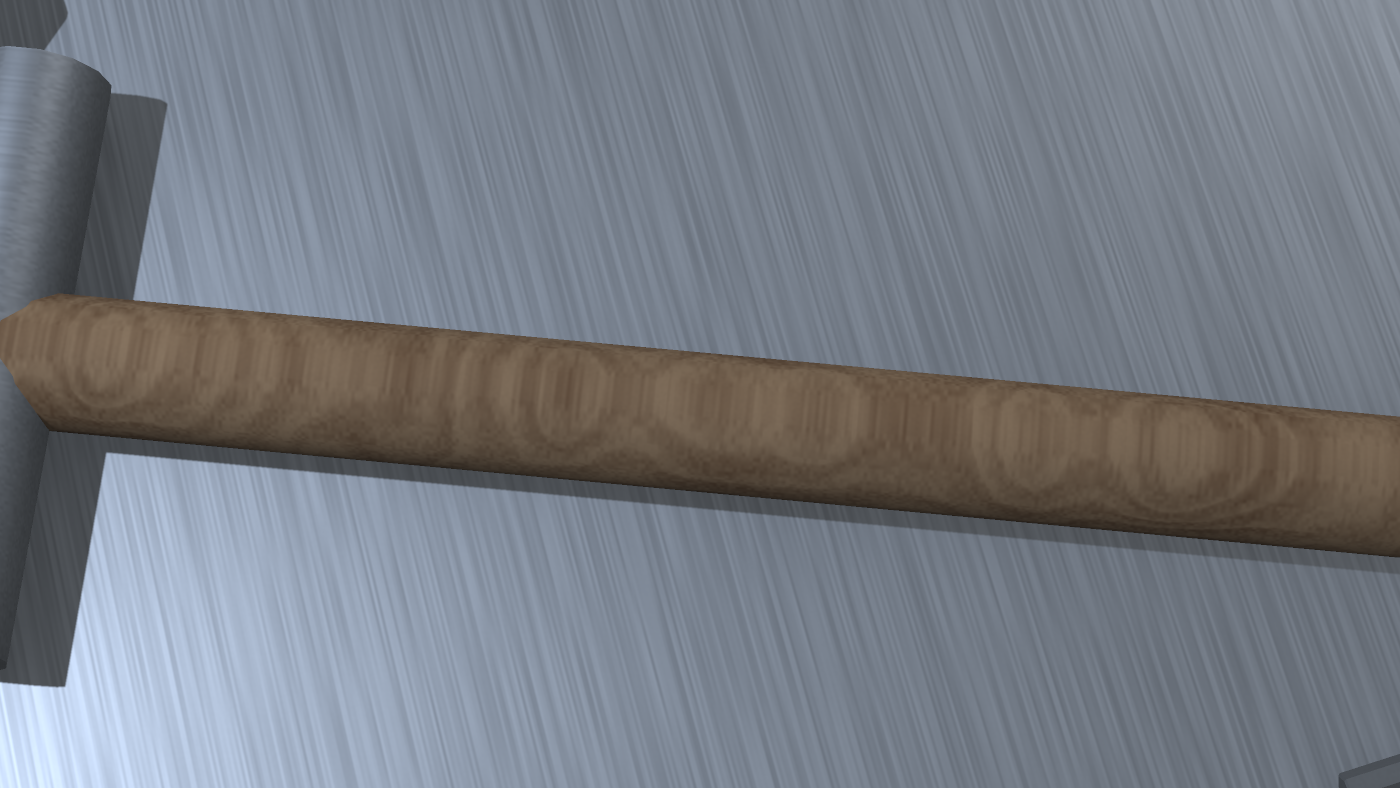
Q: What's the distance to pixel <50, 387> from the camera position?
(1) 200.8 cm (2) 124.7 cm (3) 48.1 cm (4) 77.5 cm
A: 3
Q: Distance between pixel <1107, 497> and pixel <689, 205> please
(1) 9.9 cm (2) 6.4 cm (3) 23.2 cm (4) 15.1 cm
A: 1
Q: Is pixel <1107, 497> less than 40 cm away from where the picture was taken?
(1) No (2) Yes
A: 1
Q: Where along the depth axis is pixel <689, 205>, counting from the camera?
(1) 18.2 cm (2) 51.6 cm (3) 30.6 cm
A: 2
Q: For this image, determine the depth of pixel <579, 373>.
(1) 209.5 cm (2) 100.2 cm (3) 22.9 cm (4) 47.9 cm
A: 4
